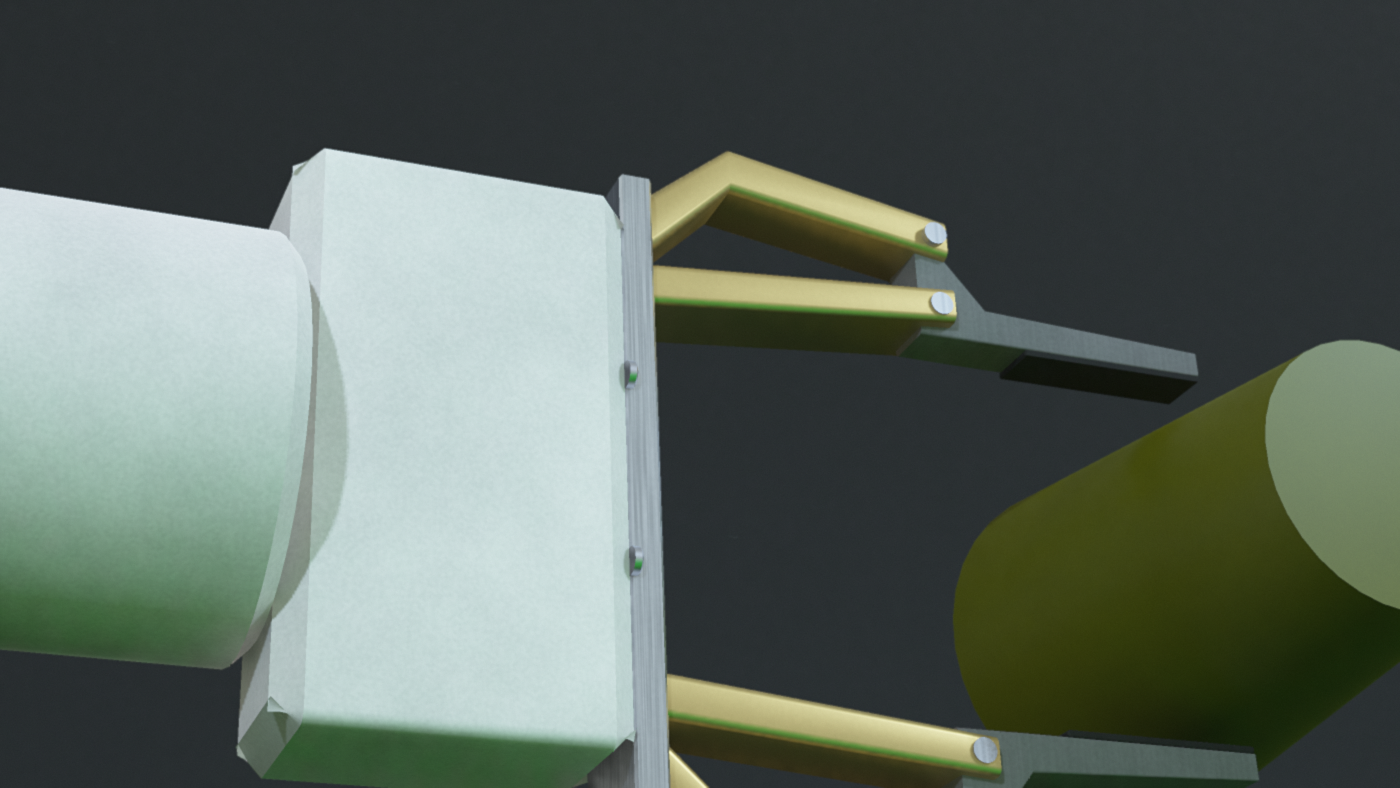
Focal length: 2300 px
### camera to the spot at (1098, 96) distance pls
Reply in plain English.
Looks like 162.7 centimetres.

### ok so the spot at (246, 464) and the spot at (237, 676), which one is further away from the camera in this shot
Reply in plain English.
I think the spot at (237, 676).

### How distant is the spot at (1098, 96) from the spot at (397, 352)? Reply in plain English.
It's about 131.4 centimetres.

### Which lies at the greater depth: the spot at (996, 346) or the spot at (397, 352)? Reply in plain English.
The spot at (996, 346) is further.

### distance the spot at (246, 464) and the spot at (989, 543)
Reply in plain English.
I'd say 18.1 centimetres.

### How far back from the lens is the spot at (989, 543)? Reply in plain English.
The depth is 46.6 centimetres.

